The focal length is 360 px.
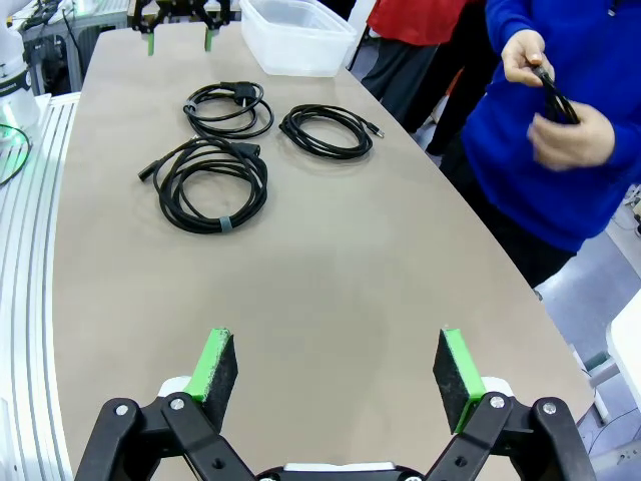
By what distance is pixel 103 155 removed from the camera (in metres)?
0.450

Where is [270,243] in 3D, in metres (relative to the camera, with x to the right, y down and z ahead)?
(-0.060, -0.011, 0.419)

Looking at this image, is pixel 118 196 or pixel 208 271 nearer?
pixel 208 271

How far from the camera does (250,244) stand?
0.412m

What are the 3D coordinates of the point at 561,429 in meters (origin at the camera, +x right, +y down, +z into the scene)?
(0.070, 0.052, 0.082)

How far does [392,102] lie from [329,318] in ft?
5.647

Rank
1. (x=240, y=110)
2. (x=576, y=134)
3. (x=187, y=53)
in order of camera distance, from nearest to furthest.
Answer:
(x=576, y=134)
(x=240, y=110)
(x=187, y=53)

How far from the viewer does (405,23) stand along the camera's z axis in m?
1.438

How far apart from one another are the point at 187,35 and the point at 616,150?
95.2 cm

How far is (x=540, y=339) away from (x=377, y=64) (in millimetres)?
1726

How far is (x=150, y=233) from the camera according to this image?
1.272 ft

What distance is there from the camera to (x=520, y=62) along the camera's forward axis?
1.343 ft

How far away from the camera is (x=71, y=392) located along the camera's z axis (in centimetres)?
25.8

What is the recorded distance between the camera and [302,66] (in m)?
0.688

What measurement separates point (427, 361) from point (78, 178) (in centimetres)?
49.7

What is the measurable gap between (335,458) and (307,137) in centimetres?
43.3

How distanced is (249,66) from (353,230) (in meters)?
0.489

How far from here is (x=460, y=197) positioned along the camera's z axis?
1.853 feet

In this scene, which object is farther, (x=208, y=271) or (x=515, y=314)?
(x=515, y=314)

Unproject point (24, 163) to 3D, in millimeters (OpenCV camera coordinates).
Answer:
(-645, -191, 581)

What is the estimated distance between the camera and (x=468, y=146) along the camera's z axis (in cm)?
70.7

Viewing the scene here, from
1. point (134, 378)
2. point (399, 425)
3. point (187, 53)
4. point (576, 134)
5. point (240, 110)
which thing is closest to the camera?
point (134, 378)

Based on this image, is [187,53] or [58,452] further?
[187,53]
